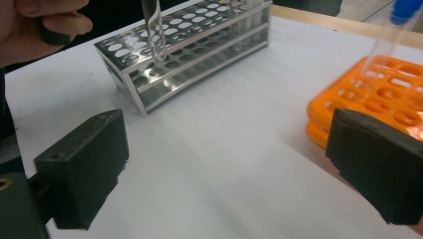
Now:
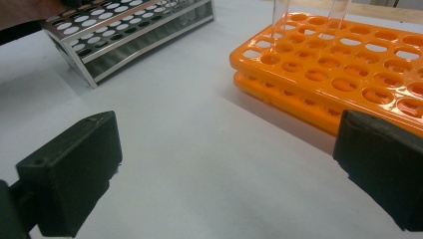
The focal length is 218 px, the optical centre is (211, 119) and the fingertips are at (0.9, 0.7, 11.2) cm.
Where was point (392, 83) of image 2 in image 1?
out of view
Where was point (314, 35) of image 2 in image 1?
[411, 89]
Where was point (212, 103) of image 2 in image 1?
[278, 151]
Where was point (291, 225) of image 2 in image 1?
out of view
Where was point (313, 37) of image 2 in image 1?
[413, 93]
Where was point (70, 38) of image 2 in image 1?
[129, 69]
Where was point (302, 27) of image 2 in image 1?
[395, 76]
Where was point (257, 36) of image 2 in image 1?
[341, 83]
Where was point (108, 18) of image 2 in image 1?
[168, 46]
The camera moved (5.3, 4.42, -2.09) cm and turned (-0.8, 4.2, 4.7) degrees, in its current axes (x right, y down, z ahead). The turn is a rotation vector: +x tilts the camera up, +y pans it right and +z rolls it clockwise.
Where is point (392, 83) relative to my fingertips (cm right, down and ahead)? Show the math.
Match in image 1: out of view, so can't triangulate
Depth ~ 16.7 cm
Right of the camera ~ 14.1 cm
Down from the camera ~ -2.8 cm
From the fingertips = (right, down, depth) - fingertips = (14.1, -2.8, 16.7) - (0.9, 0.7, 11.2) = (13.2, -3.5, 5.5) cm
If I closed now, would that point be between the fingertips? no
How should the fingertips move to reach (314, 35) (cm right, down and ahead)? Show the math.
Match in image 1: (411, 89)
Lens distortion: small
With the camera's turn undone = (411, 89) rotated by (0.8, -4.2, -4.7) degrees = (381, 73)
Parallax in x = 381 - 314 = 67 px
Pixels from centre = 381 - 211 = 170 px
Depth = (focal length * move right - pixels from centre * move ahead) / parallax = (218 * 5.3 - 170 * (-2.09)) / 67 = (1155.4 - (-355.3)) / 67 = 1510.7 / 67 = 22.5 cm
Right of the camera ~ 10.8 cm
Down from the camera ~ -8.8 cm
From the fingertips = (right, down, depth) - fingertips = (10.8, -8.8, 22.5) - (0.9, 0.7, 11.2) = (9.9, -9.5, 11.3) cm
If I closed now, would that point be between the fingertips? no
